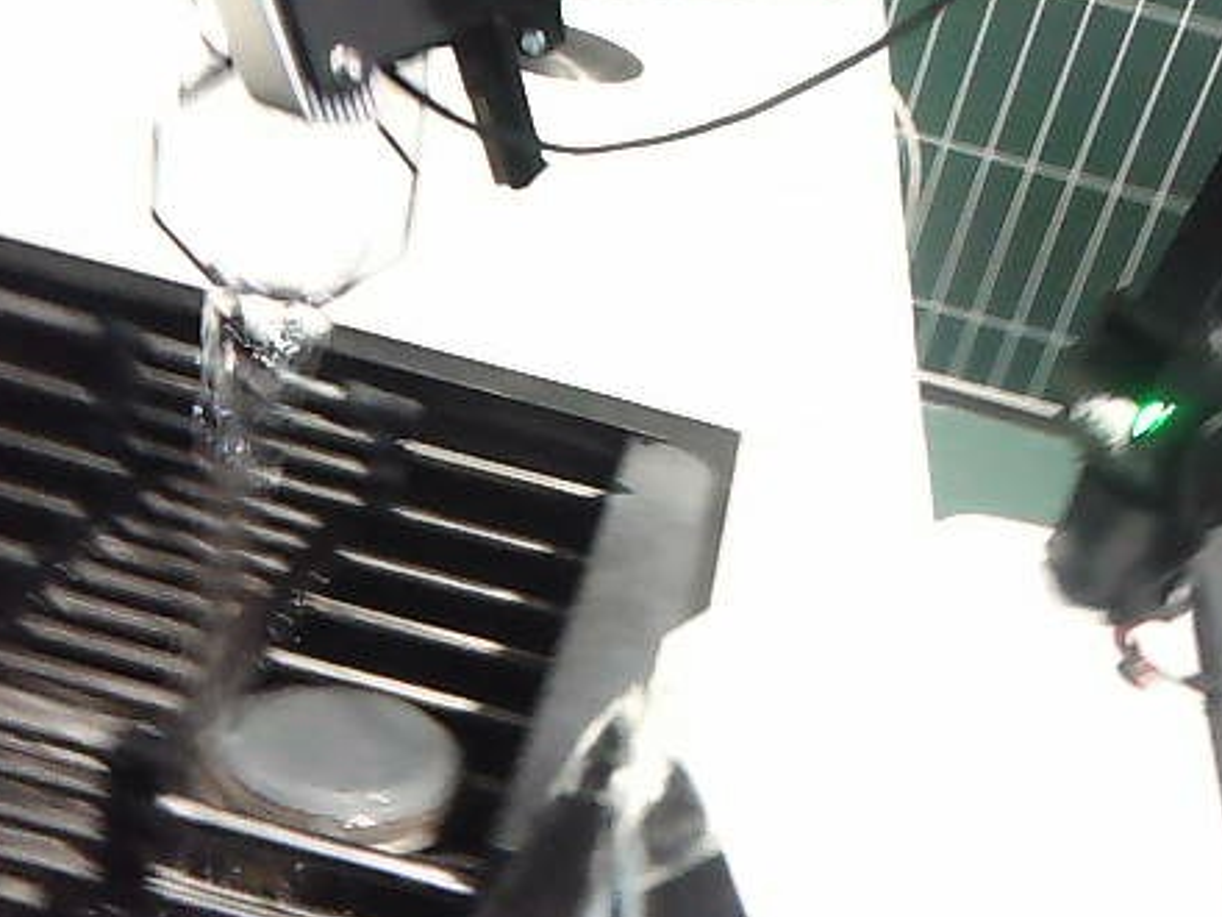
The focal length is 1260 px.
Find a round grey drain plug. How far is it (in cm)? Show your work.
Location: (331, 768)
Opposite edges: (211, 726), (455, 792)
Size in the image = sqrt((455 - 211)^2 + (792 - 726)^2) = 253 px
Real size ≈ 8.1 cm
Distance from the camera = focal length * real size / size in the image = 1260 * 8.1 / 253 = 40.3 cm
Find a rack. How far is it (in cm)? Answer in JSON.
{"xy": [9, 523], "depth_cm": 48.2}
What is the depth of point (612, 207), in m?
0.754
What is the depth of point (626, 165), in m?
0.824
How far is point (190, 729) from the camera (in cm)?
41.6
